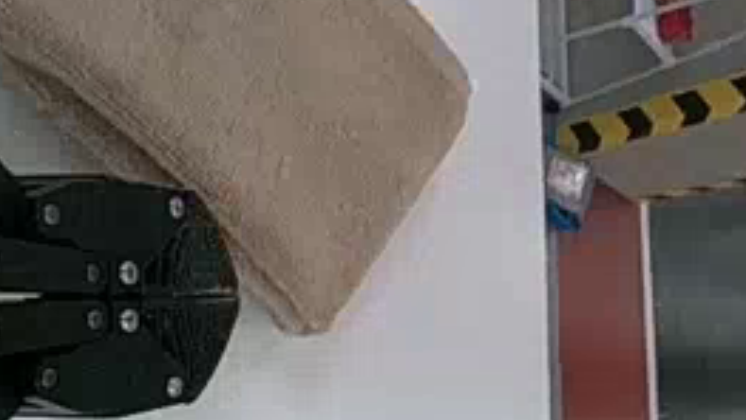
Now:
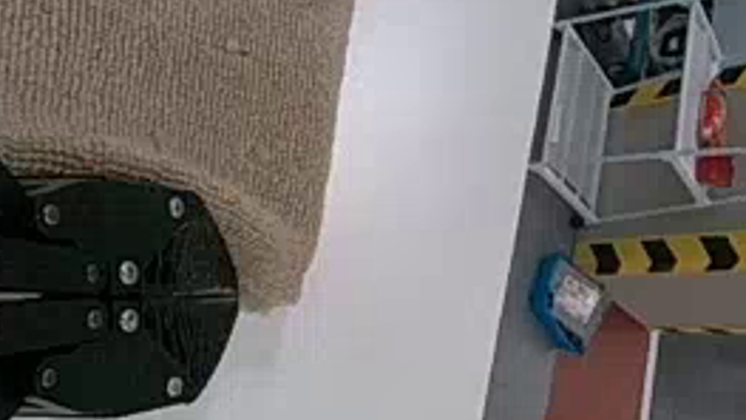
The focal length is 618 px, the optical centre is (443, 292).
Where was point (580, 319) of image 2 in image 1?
[571, 196]
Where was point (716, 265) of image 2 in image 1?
[689, 120]
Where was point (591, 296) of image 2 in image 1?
[579, 173]
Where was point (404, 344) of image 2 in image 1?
[481, 109]
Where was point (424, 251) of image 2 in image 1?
[480, 42]
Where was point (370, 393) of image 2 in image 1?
[468, 140]
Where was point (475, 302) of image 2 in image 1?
[519, 84]
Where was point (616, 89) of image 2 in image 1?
out of view
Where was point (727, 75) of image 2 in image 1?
out of view
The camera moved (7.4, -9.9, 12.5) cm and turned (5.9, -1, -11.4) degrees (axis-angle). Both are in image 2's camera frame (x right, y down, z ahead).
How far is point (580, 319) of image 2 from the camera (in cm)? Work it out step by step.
Match in image 1: (571, 196)
Lens distortion: small
Without the rotation = (571, 196) rotated by (-5.9, 1, 11.4) degrees = (591, 288)
Disparity in y = 288 - 319 = -31 px
Pixels from centre = 288 - 292 = -4 px
Depth = (focal length * move down - pixels from centre * move ahead) / disparity = (618 * (-9.9) - (-4) * 12.5) / (-31) = (-6118.2 - (-50)) / (-31) = -6068.2 / (-31) = 195.7 cm
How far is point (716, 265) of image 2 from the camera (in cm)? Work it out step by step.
Match in image 1: (689, 120)
Lens distortion: small
Without the rotation = (689, 120) rotated by (-5.9, 1, 11.4) degrees = (719, 237)
Disparity in y = 237 - 265 = -28 px
Pixels from centre = 237 - 292 = -55 px
Depth = (focal length * move down - pixels from centre * move ahead) / disparity = (618 * (-9.9) - (-55) * 12.5) / (-28) = (-6118.2 - (-687.5)) / (-28) = -5430.7 / (-28) = 194.0 cm
